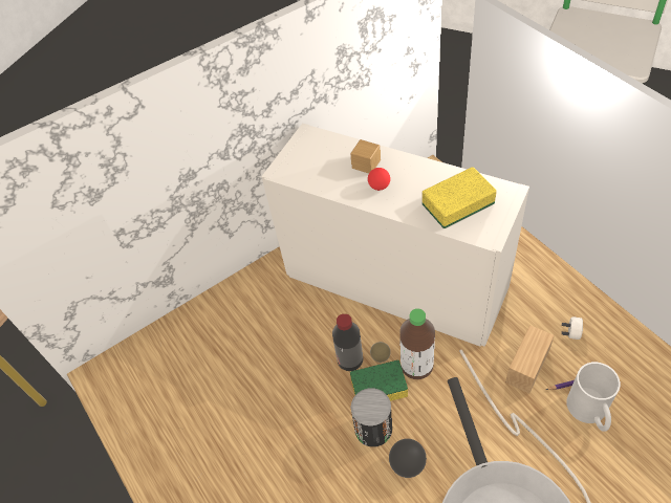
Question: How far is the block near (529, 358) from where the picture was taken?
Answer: 4.2 feet

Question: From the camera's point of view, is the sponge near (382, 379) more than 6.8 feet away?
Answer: no

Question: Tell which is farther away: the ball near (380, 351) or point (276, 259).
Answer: point (276, 259)

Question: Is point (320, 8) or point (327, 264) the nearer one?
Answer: point (320, 8)

